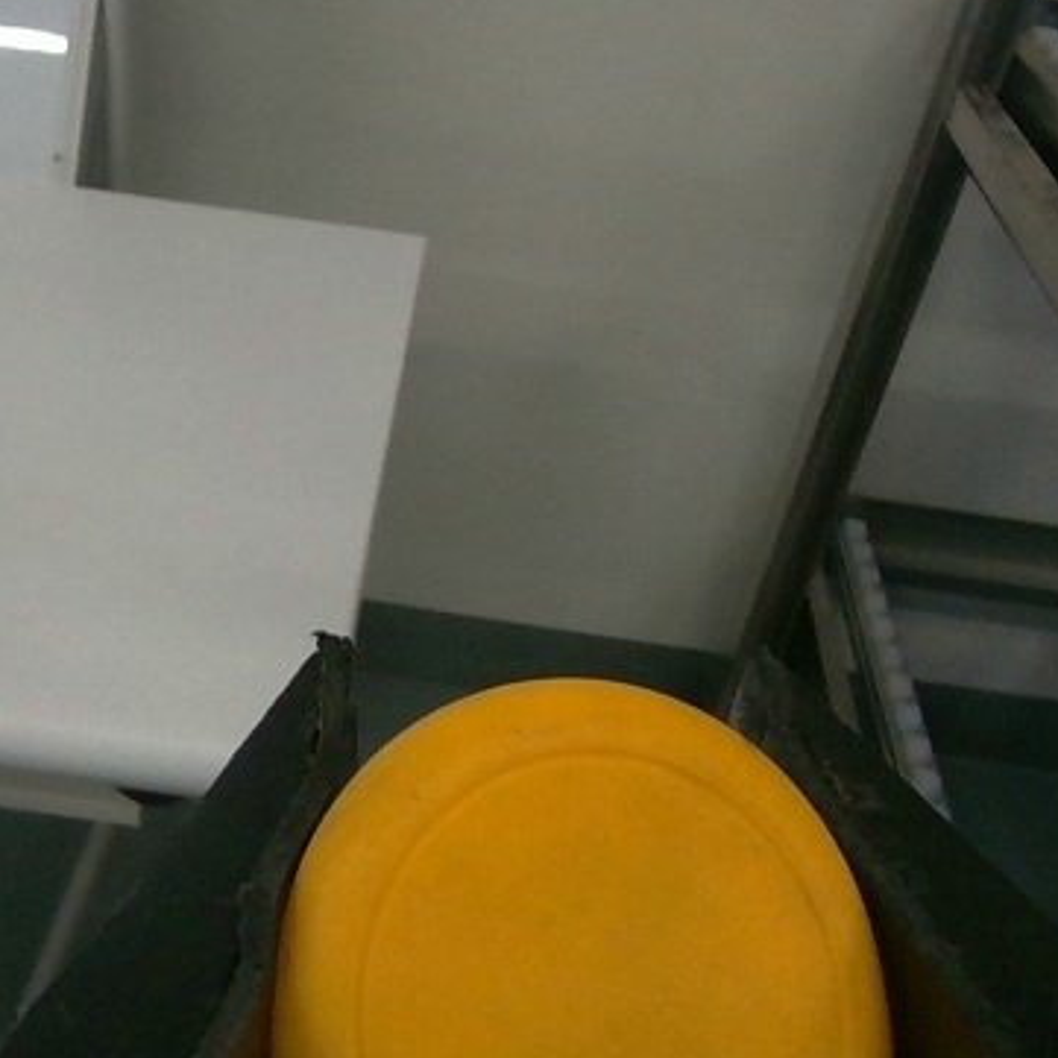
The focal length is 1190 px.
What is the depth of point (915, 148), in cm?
92.8
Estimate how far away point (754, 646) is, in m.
1.185
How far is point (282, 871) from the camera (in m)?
0.071
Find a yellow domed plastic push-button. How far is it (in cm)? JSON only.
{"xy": [570, 898], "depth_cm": 7.0}
